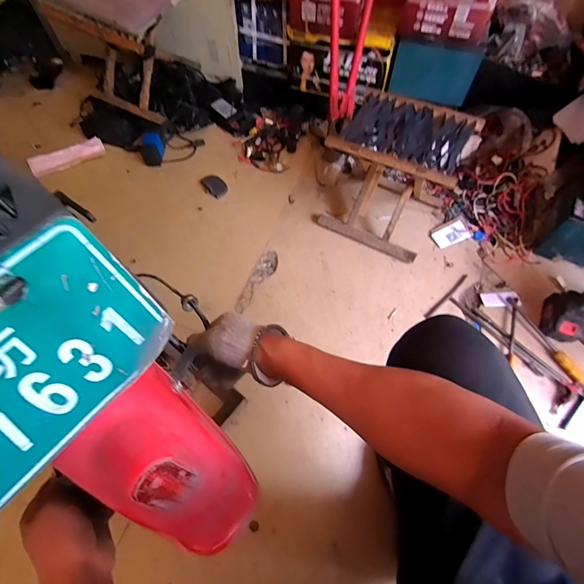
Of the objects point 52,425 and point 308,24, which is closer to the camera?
point 52,425

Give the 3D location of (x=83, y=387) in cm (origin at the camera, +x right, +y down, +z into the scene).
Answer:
(-11.4, 5.2, 18.9)

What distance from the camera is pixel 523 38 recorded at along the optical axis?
1019 millimetres

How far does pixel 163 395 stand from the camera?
311 mm

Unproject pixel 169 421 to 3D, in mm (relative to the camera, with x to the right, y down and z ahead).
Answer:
(-103, 109, 290)

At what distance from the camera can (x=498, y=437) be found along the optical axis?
0.279 meters

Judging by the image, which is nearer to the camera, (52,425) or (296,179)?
(52,425)

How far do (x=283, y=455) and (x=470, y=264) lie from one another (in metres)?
0.730

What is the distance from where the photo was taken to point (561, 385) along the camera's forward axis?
83.2cm

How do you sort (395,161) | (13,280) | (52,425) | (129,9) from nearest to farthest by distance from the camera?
(13,280)
(52,425)
(395,161)
(129,9)

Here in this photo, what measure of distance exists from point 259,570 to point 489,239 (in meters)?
1.012

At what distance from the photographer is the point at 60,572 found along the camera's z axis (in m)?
0.319

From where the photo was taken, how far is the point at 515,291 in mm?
937

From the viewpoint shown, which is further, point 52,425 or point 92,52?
point 92,52

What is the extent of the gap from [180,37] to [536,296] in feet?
4.653

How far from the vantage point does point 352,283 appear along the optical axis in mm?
956

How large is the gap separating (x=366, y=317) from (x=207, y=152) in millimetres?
792

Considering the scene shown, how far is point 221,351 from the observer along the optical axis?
0.424 m

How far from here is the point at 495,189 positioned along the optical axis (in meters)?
1.066

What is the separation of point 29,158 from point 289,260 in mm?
990

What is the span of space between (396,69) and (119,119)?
928mm

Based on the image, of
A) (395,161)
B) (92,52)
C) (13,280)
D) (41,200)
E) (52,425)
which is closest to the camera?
(13,280)

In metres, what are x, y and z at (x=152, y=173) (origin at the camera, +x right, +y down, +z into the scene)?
(-0.471, -0.400, 1.163)
